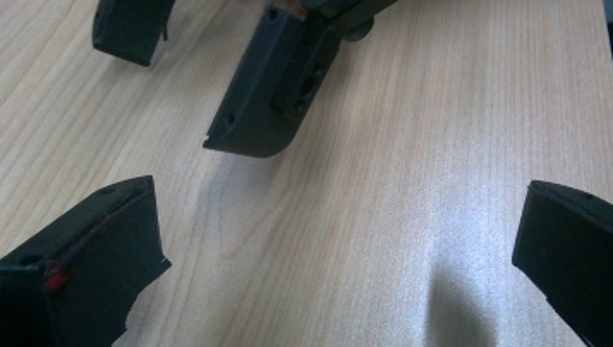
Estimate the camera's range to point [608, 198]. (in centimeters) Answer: Approximately 12.4 centimeters
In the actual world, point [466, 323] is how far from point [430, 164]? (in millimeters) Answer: Approximately 54 millimeters
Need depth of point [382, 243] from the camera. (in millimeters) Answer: Approximately 117 millimeters
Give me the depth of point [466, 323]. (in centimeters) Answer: Approximately 10.4 centimeters
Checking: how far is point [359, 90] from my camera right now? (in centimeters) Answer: Approximately 15.1 centimeters
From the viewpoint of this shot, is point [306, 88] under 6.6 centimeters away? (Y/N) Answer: N
